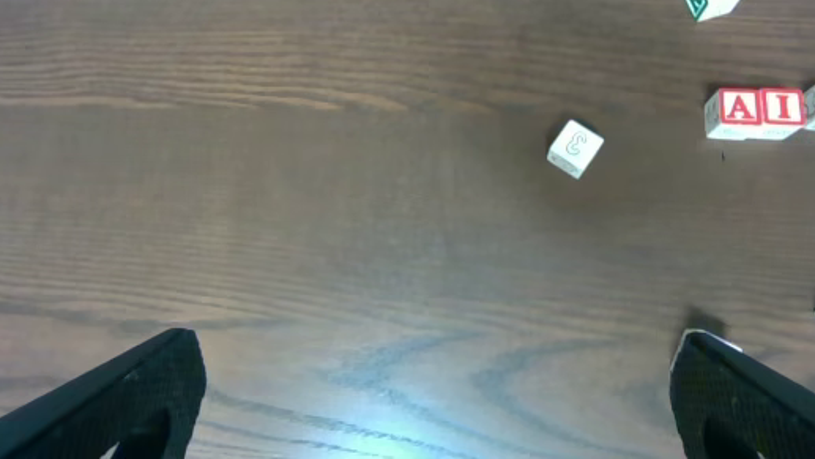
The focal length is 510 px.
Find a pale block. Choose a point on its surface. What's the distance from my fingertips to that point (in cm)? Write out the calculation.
Where the fingertips would meet: pixel (427, 357), depth: about 9.5 cm
Pale block: pixel (577, 144), depth: about 38.9 cm
Forward = object depth - fingertip depth = 38.9 - 9.5 = 29.4 cm
Right of the fingertips: about 11.1 cm
Down from the fingertips: about -5.7 cm
Straight-line distance = sqrt(forward^2 + right^2 + down^2) = sqrt(29.4^2 + 11.1^2 + (-5.7)^2) = 31.9 cm
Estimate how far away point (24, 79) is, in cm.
50.2
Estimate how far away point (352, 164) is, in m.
0.44
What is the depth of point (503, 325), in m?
0.39
